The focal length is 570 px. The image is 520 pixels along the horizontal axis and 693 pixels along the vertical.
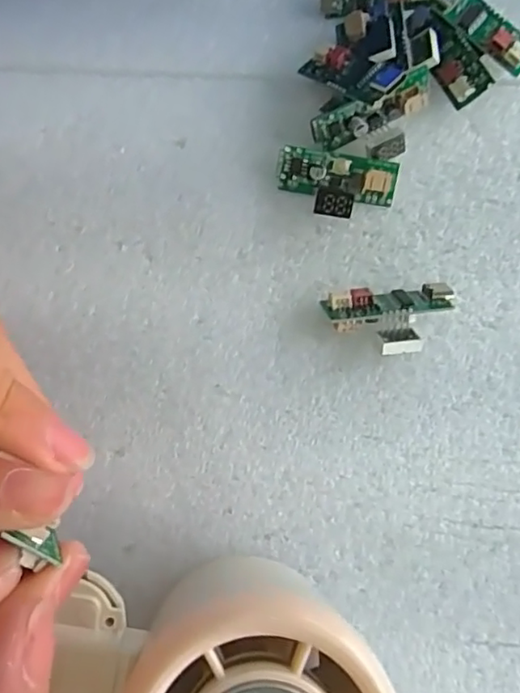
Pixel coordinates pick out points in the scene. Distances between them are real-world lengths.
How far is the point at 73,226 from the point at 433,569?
151mm

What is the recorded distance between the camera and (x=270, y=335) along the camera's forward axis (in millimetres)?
178

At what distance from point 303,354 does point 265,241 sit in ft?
0.130

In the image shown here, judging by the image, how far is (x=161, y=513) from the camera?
6.44 inches

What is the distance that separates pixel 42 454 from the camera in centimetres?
11.5

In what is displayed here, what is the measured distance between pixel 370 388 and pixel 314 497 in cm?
3.7

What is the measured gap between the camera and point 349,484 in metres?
0.169

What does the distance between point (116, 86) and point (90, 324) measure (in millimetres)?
85

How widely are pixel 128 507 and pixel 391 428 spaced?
81mm

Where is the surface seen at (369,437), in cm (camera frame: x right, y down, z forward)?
(3.3, 2.7, 17.3)

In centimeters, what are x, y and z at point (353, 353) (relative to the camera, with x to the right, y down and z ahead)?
(2.9, 0.2, 17.8)

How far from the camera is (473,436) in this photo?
17.5 cm

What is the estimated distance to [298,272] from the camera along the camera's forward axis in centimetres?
18.5

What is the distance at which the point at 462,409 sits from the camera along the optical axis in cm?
17.7

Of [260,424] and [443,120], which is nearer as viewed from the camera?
[260,424]

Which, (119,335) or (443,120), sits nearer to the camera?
(119,335)

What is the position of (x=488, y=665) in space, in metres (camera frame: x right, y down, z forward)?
(0.064, 0.089, 0.163)

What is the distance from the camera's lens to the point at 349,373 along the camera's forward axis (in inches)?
6.96

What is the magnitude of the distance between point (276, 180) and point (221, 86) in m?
0.041

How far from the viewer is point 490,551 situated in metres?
0.169
